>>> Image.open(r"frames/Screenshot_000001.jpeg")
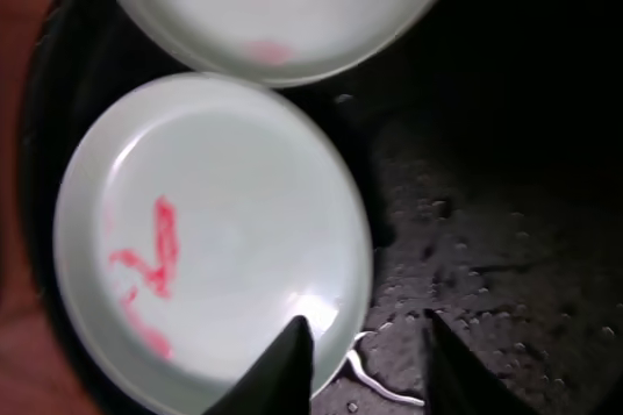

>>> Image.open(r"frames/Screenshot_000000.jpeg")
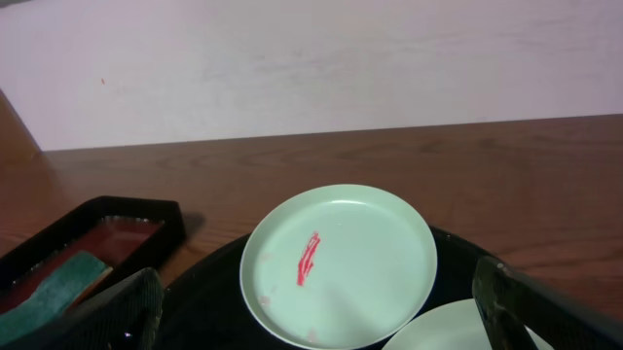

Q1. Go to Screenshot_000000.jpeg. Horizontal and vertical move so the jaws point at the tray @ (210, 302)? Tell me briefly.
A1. Just 9.6 cm left and 17.0 cm down.

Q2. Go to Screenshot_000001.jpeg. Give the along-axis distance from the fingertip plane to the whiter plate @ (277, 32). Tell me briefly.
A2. Roughly 13.3 cm ahead of the tips.

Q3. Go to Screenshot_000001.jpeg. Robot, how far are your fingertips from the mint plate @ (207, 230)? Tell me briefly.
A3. I'd put it at 14.3 cm.

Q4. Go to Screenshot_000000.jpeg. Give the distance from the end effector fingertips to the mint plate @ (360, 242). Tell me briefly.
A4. That's about 23.3 cm.

